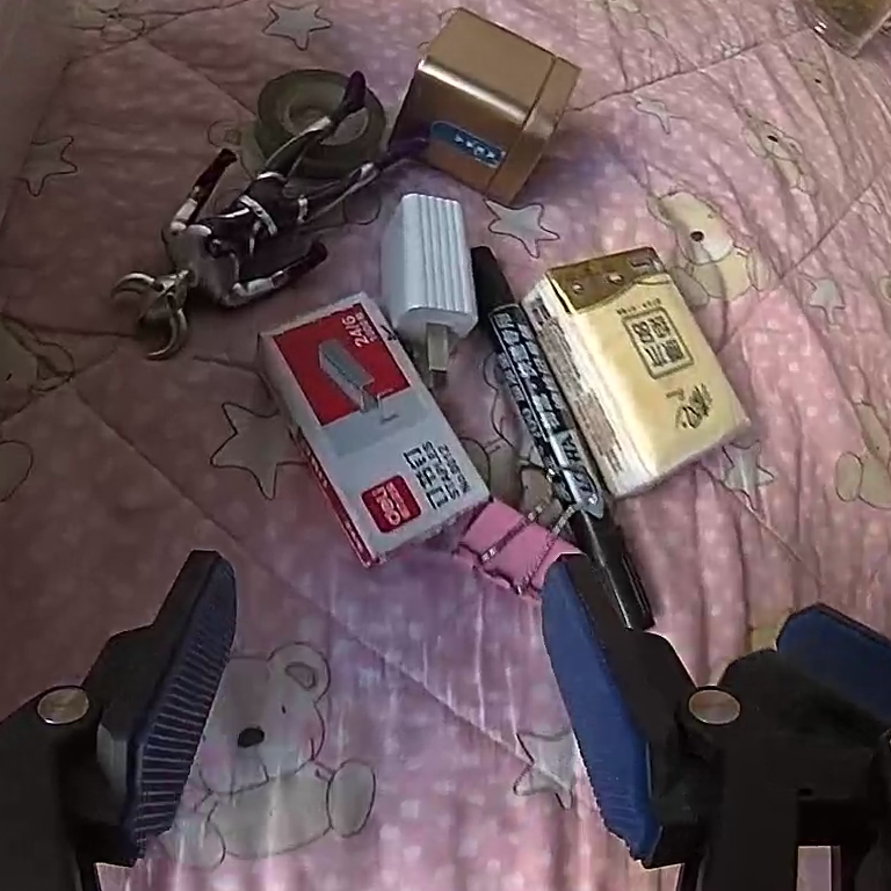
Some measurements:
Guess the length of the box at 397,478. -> around 7.0 centimeters
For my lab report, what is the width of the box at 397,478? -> around 3.8 centimeters
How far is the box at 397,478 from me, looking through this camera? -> around 18.8 centimeters
